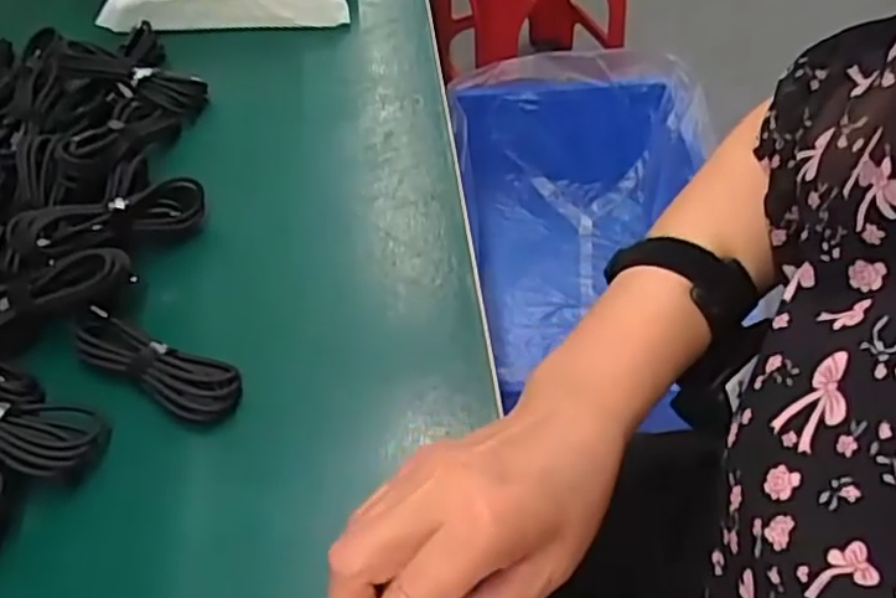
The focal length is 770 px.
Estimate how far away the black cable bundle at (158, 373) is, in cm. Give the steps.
Edges: (73, 335), (237, 406)
Actual size ≈ 10.3 cm
Apparent size = sqrt((237 - 73)^2 + (406 - 335)^2) = 179 px
Depth = focal length * actual size / apparent size = 770 * 10.3 / 179 = 44.3 cm
